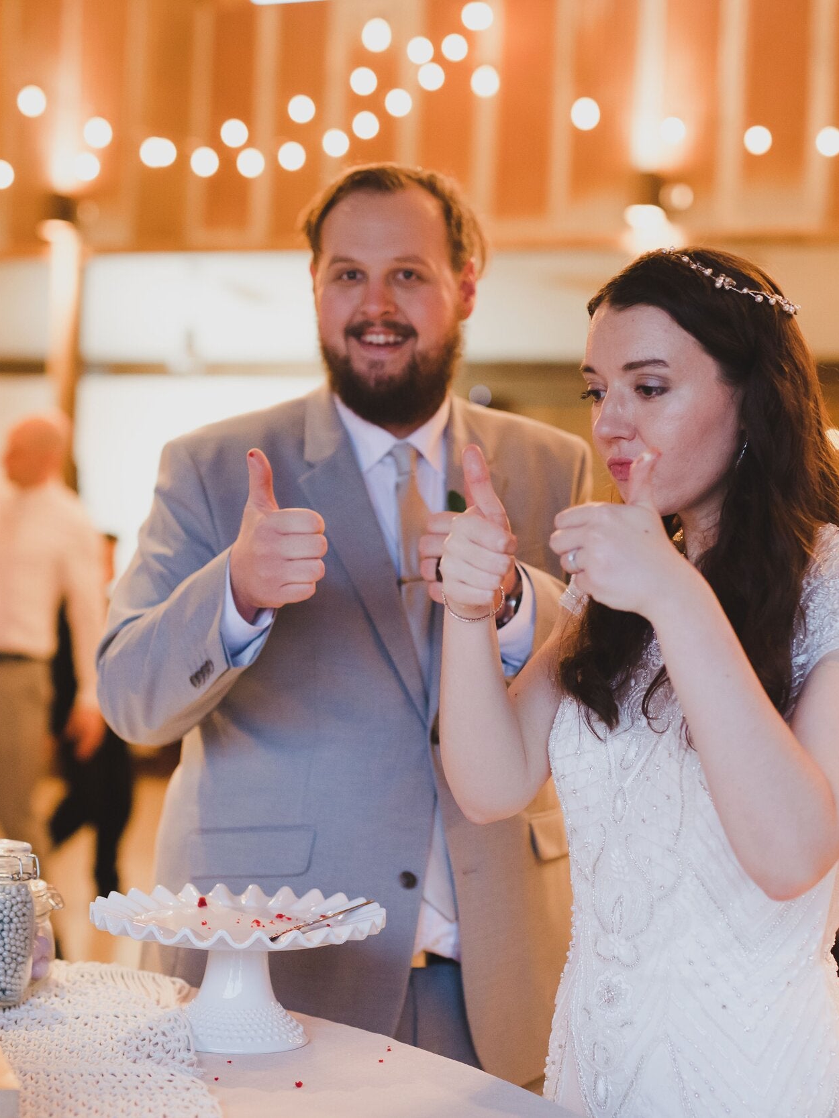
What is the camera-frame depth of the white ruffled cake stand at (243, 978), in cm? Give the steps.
Opposite edges: (90, 919), (385, 919)
Real size parallel to the image plane ≈ 30.0 cm
Size in pixels = 385 - 90 = 295 px
Focal length ≈ 1410 px
Distance = focal length × real size / size in pixels = 1410 × 30.0 / 295 = 143.4 cm
